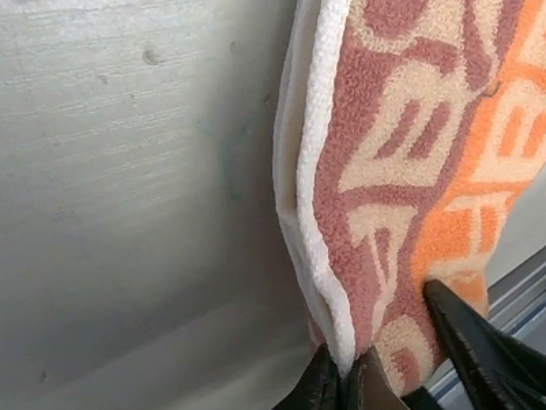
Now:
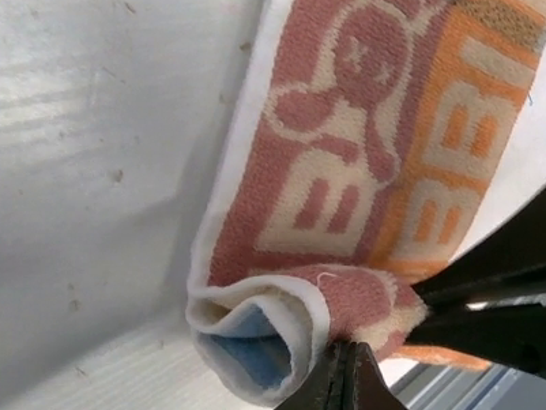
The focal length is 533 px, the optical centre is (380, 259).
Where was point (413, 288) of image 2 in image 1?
moved
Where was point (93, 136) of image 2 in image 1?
out of view
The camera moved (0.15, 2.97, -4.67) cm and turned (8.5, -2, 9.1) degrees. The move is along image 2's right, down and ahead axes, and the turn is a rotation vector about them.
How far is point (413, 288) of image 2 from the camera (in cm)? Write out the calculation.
Match in image 1: it moved, so can't triangulate
Depth by eye ≈ 17.8 cm
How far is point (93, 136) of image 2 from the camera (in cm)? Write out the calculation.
Match in image 1: out of view, so can't triangulate
Depth by eye ≈ 12.7 cm
